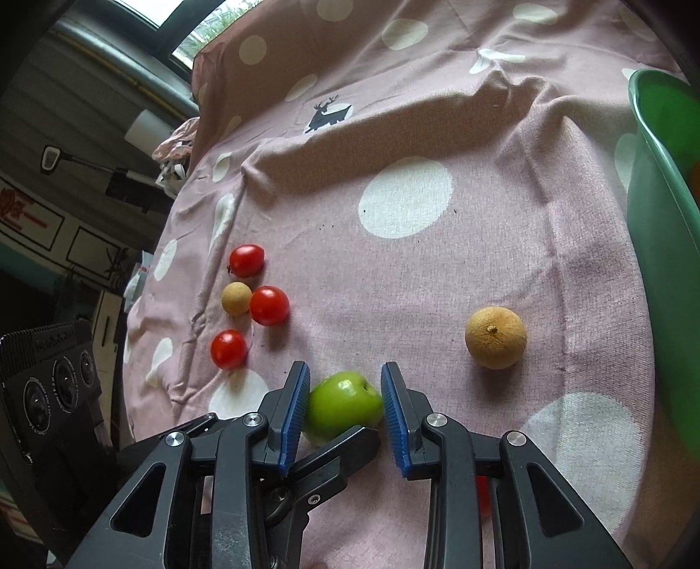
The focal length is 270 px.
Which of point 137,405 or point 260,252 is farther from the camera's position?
point 137,405

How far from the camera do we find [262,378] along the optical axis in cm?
17.5

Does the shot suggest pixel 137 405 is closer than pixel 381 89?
No

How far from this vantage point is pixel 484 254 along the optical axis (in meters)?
0.127

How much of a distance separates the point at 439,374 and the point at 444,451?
0.187 feet

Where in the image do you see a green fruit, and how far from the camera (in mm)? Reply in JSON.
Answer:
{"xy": [341, 404], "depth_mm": 104}

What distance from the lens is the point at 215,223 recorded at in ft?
0.860

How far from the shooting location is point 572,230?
3.40 inches

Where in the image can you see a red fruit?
(481, 494)

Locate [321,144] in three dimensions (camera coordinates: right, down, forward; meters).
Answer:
(-0.023, -0.129, 0.195)

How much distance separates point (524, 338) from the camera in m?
0.089

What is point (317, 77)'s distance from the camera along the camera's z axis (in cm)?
32.5

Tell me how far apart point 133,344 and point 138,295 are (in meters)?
0.616

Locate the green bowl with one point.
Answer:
[656, 262]

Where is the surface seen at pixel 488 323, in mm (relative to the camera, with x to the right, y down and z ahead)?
(54, 9, 94)

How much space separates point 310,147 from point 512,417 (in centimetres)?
23.2

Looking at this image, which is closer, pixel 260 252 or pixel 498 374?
pixel 498 374

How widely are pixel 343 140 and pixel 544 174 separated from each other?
0.490 feet

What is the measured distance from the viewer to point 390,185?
178 mm

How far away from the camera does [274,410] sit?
8.7cm
